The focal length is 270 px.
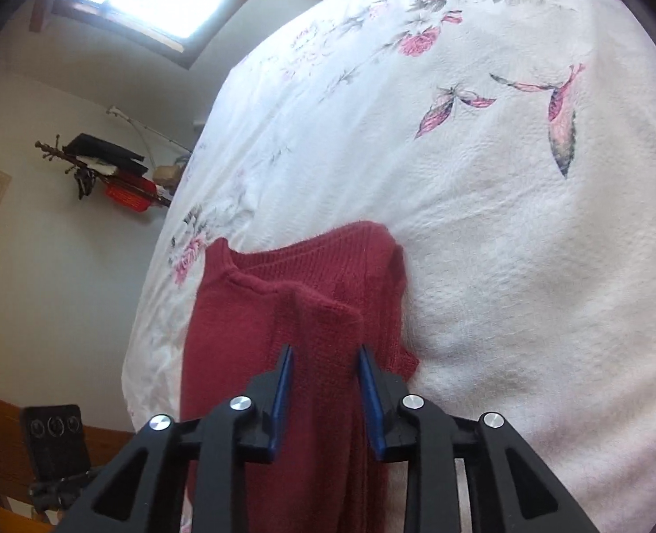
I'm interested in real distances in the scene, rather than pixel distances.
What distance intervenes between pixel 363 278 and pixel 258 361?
0.095 meters

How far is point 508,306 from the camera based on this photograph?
12.3cm

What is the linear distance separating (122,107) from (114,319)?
6.521 ft

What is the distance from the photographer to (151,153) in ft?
6.880

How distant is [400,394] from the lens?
8.1 centimetres

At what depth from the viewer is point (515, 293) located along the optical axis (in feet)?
0.400

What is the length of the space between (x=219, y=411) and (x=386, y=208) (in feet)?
0.626

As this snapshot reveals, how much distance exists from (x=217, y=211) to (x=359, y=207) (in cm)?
38.8

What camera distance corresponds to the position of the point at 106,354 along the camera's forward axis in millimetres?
1711

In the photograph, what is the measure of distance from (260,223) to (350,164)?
0.506 ft

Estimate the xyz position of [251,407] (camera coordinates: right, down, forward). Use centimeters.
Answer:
(-2.3, 4.2, 7.1)

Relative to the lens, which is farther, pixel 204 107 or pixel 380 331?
pixel 204 107

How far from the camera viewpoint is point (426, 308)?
15.8 centimetres

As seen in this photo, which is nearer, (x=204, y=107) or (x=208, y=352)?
(x=208, y=352)

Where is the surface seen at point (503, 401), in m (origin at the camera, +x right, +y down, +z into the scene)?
(0.091, 0.068, 0.106)

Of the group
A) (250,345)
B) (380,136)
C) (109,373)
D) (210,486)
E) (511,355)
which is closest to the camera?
(210,486)

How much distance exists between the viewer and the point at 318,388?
0.123 m

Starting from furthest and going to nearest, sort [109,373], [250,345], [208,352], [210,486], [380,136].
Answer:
[109,373], [380,136], [208,352], [250,345], [210,486]

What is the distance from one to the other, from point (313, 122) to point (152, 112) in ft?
8.284

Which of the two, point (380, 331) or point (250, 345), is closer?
point (380, 331)

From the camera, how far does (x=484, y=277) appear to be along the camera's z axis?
0.455 ft

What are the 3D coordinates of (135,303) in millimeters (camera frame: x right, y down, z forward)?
(-1739, 308, 1985)

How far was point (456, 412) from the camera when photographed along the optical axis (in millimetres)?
122
